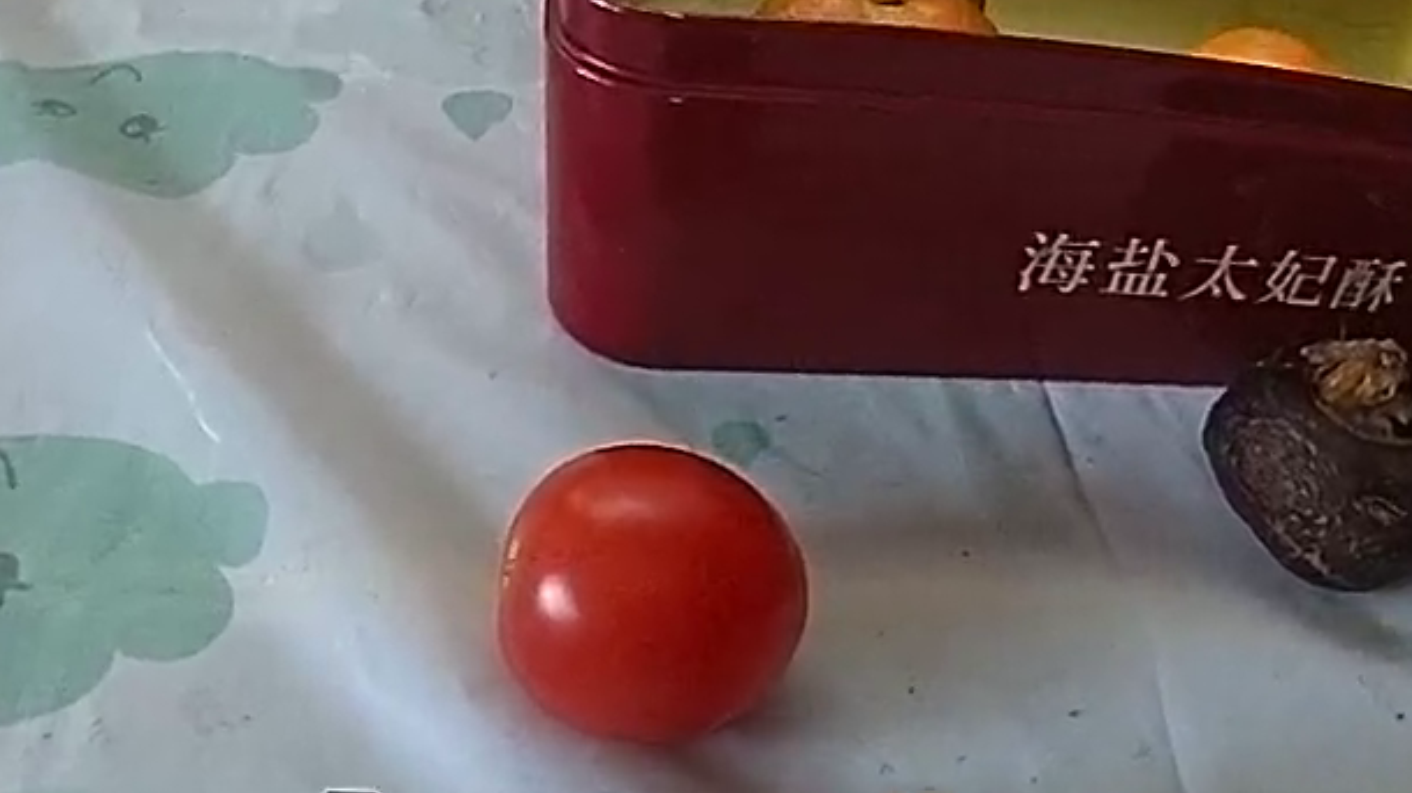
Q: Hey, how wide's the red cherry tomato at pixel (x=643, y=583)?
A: 3.0 centimeters, roughly.
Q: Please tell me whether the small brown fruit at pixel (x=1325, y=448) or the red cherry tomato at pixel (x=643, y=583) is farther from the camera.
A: The farther one is the small brown fruit.
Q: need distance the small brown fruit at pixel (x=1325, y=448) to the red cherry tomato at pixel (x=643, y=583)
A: Around 8.6 centimeters, point to point.
